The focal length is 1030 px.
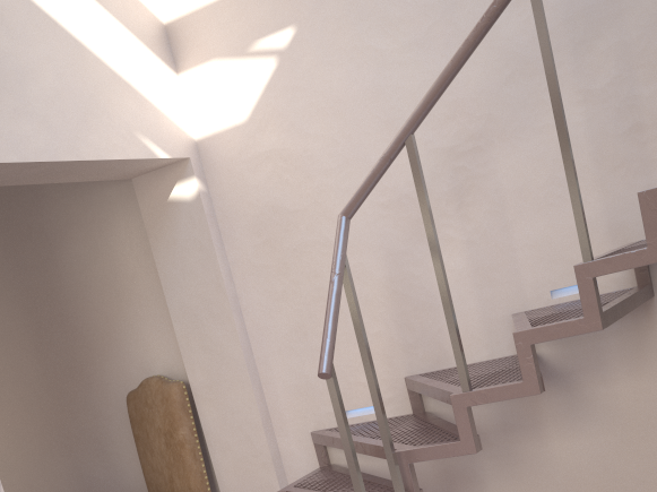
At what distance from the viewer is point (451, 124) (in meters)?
4.80

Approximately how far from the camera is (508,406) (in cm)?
476

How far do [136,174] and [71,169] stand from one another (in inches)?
26.7

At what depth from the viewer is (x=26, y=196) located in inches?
236

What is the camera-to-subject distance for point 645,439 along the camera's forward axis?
14.7 ft

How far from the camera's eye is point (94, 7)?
197 inches

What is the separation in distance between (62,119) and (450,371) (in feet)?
6.61

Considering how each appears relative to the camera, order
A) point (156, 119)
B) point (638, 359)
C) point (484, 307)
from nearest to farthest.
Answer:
point (638, 359) → point (484, 307) → point (156, 119)

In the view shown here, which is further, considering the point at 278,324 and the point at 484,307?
the point at 278,324

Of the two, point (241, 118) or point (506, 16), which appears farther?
point (241, 118)

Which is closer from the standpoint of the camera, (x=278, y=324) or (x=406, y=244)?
(x=406, y=244)

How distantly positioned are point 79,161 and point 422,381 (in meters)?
1.77

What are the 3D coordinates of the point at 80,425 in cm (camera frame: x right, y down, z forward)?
(-147, 104, 599)

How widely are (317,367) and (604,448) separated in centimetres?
149

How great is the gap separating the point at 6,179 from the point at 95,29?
32.8 inches

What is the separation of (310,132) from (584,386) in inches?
69.1

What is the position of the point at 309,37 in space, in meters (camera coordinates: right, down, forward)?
(-0.09, -0.92, 5.09)

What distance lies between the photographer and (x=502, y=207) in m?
4.71

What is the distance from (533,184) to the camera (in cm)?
464

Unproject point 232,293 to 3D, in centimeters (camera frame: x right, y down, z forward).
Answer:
(-49, 24, 536)

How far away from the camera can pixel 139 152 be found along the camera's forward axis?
16.4 ft

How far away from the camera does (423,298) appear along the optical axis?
4919 millimetres

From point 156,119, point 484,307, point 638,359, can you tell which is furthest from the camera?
point 156,119
